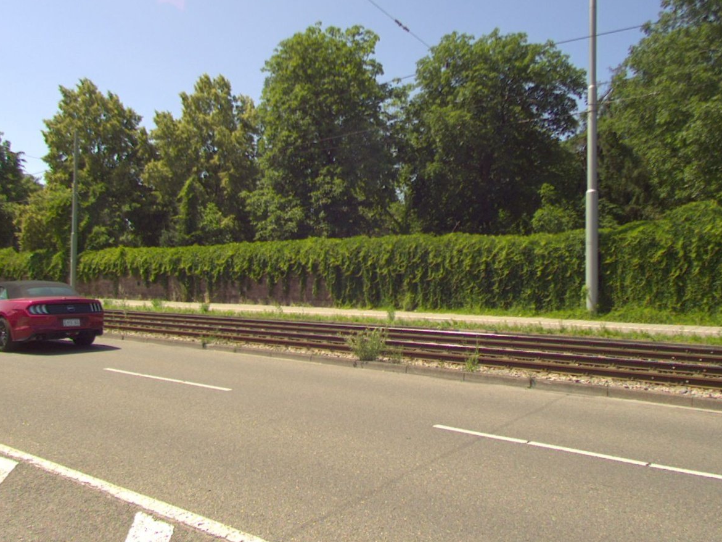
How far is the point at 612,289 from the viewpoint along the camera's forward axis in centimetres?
1993

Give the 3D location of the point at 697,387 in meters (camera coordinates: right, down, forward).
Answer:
(4.64, 1.57, 8.97)

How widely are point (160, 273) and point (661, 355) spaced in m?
27.1

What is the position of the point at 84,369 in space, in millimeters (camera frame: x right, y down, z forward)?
(-4475, 1546, 9665)

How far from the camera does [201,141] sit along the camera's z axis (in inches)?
1670

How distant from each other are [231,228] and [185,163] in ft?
18.0

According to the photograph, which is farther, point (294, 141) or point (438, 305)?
point (294, 141)

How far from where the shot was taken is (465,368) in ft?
32.2

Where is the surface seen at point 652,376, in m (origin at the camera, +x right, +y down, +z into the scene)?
(4.27, 1.52, 9.48)

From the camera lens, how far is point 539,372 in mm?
10267

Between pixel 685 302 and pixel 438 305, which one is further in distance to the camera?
pixel 438 305

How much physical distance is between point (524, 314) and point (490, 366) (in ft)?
34.8

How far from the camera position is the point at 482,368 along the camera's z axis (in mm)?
9921

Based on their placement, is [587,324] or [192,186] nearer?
[587,324]

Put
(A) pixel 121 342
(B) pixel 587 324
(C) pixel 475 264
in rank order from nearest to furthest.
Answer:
(A) pixel 121 342, (B) pixel 587 324, (C) pixel 475 264

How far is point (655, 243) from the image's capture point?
63.1ft

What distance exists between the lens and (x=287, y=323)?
19.8 meters

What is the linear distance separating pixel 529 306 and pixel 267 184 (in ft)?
70.9

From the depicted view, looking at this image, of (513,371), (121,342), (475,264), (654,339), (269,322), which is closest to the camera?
(513,371)

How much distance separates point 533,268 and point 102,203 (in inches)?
1211

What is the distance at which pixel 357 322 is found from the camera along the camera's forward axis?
19.6 m

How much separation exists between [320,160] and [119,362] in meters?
21.0

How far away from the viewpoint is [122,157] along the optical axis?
44390 millimetres
